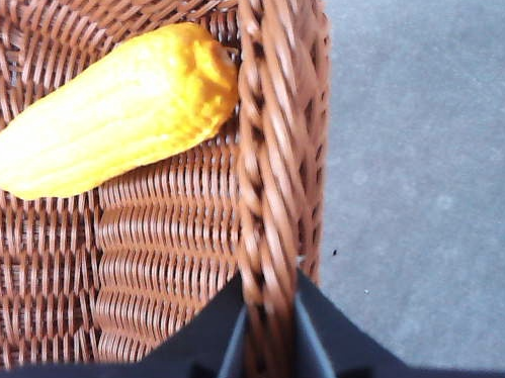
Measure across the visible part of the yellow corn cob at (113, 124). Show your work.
Real size: about 4.2 cm
Edge pixels: (90, 66), (131, 168)
Size in the image = sqrt((131 - 90)^2 + (168 - 66)^2) = 110 px
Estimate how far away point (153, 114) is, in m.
0.155
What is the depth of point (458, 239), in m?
0.310
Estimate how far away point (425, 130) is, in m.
0.335
